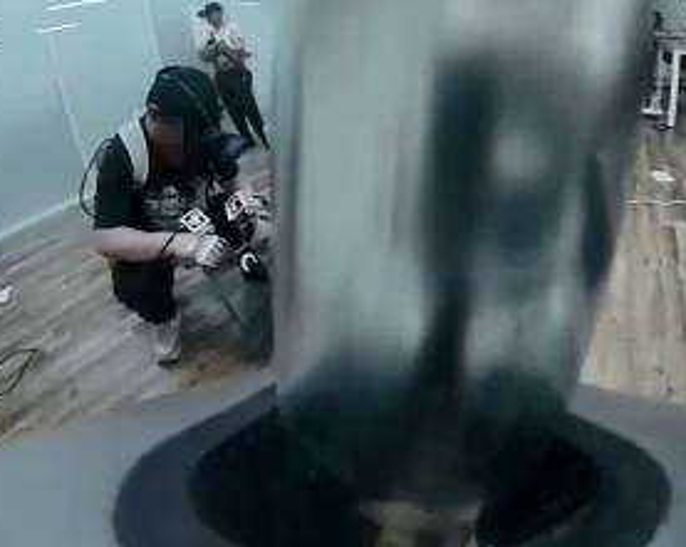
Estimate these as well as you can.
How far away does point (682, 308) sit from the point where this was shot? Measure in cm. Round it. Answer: 108
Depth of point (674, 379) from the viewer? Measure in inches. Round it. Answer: 35
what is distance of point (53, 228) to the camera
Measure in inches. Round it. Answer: 113
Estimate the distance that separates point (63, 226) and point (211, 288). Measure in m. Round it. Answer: 2.15
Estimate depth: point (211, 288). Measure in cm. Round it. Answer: 179
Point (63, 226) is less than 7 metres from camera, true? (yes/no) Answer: yes
